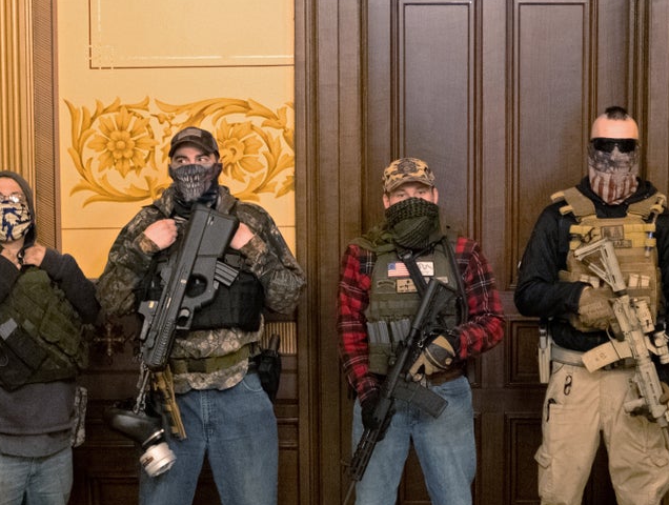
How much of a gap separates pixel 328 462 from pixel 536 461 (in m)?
0.72

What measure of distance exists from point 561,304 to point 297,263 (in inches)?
33.3

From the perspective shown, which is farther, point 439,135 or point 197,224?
point 439,135

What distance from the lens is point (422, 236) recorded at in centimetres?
355

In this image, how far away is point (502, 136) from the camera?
428 cm

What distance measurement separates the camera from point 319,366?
404 centimetres

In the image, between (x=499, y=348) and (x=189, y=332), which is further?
(x=499, y=348)

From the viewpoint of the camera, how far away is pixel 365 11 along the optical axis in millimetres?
4145

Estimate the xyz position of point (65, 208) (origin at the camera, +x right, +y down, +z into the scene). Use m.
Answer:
(-0.93, -0.15, 4.06)

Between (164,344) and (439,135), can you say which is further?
(439,135)

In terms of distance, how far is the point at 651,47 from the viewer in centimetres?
394

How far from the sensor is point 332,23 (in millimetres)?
3944

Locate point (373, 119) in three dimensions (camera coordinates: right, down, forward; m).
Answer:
(0.15, -0.49, 4.26)

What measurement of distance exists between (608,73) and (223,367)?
182cm

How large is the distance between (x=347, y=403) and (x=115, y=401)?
2.66ft

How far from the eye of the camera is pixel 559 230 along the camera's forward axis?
3.64m

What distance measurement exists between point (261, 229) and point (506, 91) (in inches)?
46.4

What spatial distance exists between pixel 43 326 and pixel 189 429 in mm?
541

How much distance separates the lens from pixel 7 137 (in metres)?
4.00

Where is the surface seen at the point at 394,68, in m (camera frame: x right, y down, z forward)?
(0.22, -0.68, 4.27)

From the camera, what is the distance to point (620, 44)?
4232 millimetres
